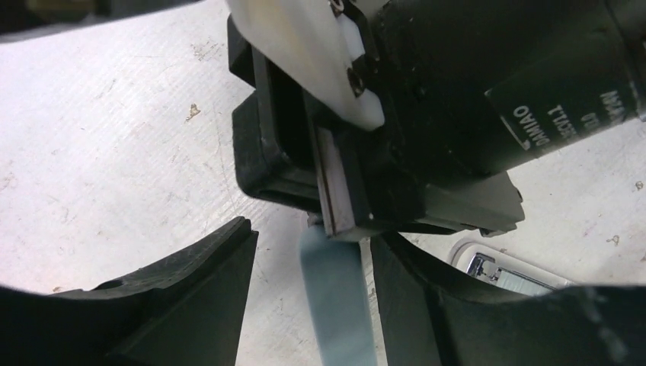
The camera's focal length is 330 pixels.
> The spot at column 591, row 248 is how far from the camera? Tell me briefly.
Estimated at 207 millimeters.
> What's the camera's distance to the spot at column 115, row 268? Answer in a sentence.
That's 206 millimeters.
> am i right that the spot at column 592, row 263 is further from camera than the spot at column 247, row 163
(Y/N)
Y.
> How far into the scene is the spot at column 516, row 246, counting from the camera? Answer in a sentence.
The depth is 207 millimeters.
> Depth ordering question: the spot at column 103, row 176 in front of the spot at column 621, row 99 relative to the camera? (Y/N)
N.
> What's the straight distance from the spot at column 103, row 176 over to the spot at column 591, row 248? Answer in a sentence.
They're about 311 millimeters apart.
